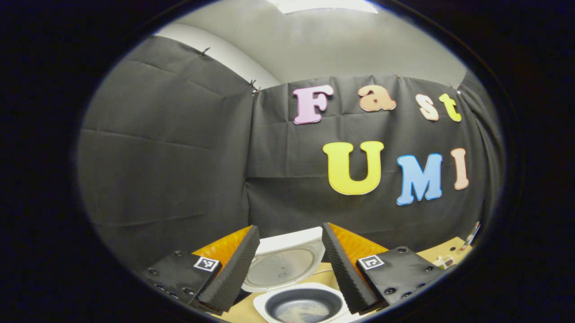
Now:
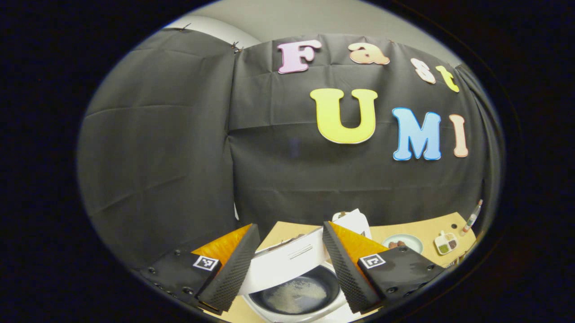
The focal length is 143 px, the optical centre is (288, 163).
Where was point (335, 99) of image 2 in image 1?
[345, 153]
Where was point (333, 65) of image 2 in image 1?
[344, 115]
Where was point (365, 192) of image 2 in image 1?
[371, 233]
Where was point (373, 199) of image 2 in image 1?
[377, 238]
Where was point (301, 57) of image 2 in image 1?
[315, 106]
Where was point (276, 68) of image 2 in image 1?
[292, 118]
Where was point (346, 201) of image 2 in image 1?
hidden
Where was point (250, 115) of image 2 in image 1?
[268, 164]
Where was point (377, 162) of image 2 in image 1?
[382, 208]
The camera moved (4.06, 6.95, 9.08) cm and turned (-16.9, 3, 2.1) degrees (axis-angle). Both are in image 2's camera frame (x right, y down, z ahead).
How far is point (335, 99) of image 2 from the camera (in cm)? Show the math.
Match in image 1: (345, 153)
Lens distortion: too large to triangulate
Depth by eye ≈ 63.1 cm
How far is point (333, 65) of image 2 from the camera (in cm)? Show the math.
Match in image 1: (344, 115)
Lens distortion: too large to triangulate
Depth by eye ≈ 60.6 cm
